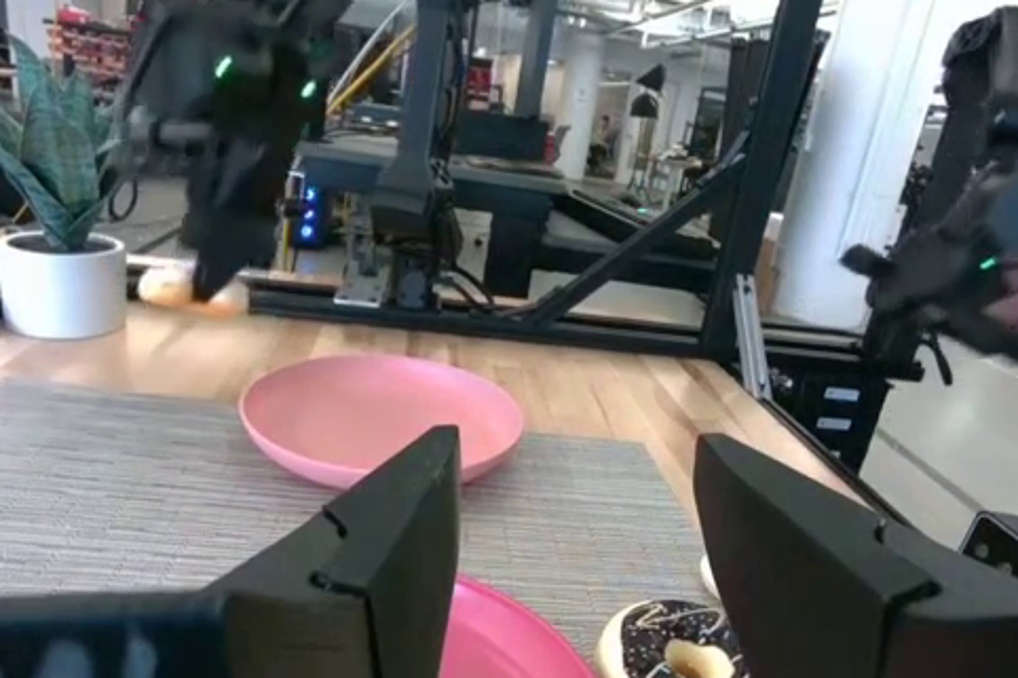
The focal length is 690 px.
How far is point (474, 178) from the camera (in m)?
0.83
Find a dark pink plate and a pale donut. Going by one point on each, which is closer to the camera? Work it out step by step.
Dark pink plate: at (334, 410), depth ≈ 50.8 cm
Pale donut: at (165, 281), depth ≈ 66.2 cm
Comparison: 50.8 < 66.2
Closer to the camera: dark pink plate
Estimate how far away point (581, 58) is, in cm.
389.9
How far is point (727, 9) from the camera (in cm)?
382.4
